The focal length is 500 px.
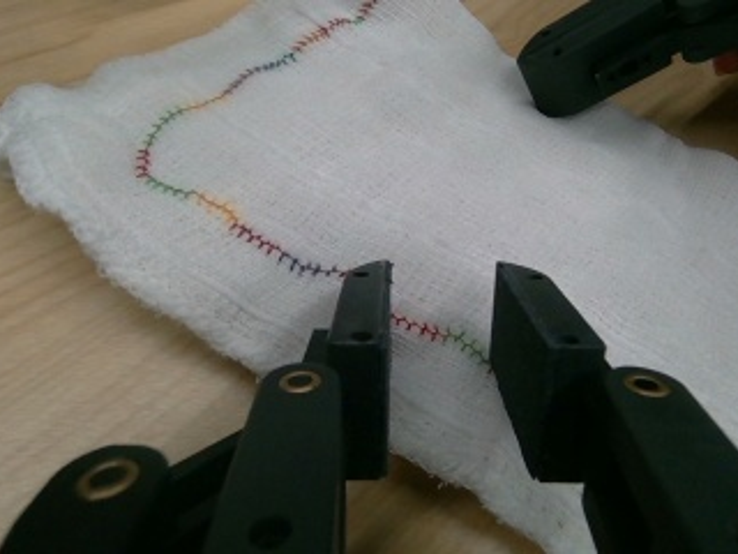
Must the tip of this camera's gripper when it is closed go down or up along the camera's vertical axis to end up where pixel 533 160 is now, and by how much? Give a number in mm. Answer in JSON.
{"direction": "up", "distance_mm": 41}

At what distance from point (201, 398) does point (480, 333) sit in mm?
59

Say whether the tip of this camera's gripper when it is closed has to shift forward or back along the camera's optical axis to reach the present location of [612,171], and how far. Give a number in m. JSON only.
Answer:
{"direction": "forward", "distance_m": 0.034}

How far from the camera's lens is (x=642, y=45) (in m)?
0.136

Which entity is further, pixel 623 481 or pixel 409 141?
pixel 409 141

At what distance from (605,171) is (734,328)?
56 millimetres

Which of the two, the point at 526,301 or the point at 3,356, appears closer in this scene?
the point at 526,301

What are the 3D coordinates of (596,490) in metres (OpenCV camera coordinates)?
(0.031, 0.030, 0.067)

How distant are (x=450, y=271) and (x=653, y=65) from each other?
3.63 inches

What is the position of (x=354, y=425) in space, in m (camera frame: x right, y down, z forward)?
(-0.002, 0.022, 0.074)

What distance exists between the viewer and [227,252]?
10.0cm

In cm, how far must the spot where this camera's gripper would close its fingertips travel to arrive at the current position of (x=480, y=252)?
1.7

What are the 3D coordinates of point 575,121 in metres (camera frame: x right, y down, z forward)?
(0.066, -0.050, 0.157)

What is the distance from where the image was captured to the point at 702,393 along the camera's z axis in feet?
0.330

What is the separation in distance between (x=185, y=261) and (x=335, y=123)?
5.8 centimetres

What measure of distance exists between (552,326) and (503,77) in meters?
0.115

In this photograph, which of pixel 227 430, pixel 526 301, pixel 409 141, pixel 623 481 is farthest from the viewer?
pixel 409 141

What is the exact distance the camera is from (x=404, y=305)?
0.101 meters

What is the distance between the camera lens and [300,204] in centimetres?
11.2

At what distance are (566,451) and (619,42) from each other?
12.1 centimetres

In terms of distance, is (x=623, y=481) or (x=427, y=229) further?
(x=427, y=229)

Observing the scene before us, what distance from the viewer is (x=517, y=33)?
0.191 m

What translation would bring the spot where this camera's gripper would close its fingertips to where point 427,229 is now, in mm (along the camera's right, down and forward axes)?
(-2, -19, 3)

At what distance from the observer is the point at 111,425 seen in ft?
0.326

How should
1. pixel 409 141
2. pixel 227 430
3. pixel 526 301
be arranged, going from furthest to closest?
pixel 409 141 > pixel 227 430 > pixel 526 301

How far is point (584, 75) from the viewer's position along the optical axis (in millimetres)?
143

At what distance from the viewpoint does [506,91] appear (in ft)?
0.521
